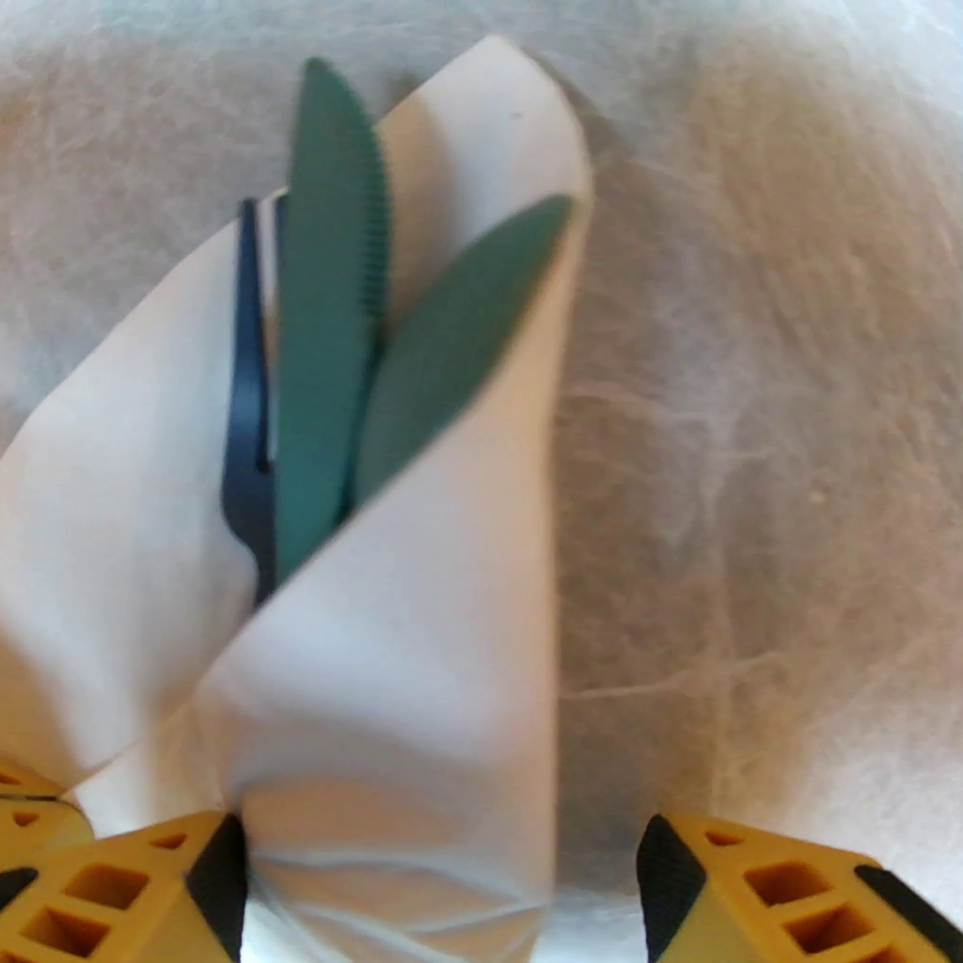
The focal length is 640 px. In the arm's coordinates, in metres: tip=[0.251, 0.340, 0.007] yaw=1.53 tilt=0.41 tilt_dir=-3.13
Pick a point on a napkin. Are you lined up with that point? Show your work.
Napkin: at (406, 657)
Spot straight below the gripper: (448, 832)
Error right in the picture ~ -0.004 m
Error up in the picture ~ 0.034 m
Picture right, in the arm's axes = (cos(yaw), sin(yaw)) = (cos(1.53), sin(1.53)) = (0.041, 0.999)
Picture up, in the arm's axes = (-sin(yaw), cos(yaw)) = (-0.999, 0.041)
Move = error right * picture right + error up * picture up = -0.004 * (0.041, 0.999) + 0.034 * (-0.999, 0.041) = (-0.034, -0.003) m
New position = tip + move = (0.251, 0.340) + (-0.034, -0.003) = (0.217, 0.337) m
Distance to move = sqrt((-0.034)**2 + (-0.003)**2) = 0.034 m
Lined up (within 0.02 m)? 0.034 >= 0.02, so no
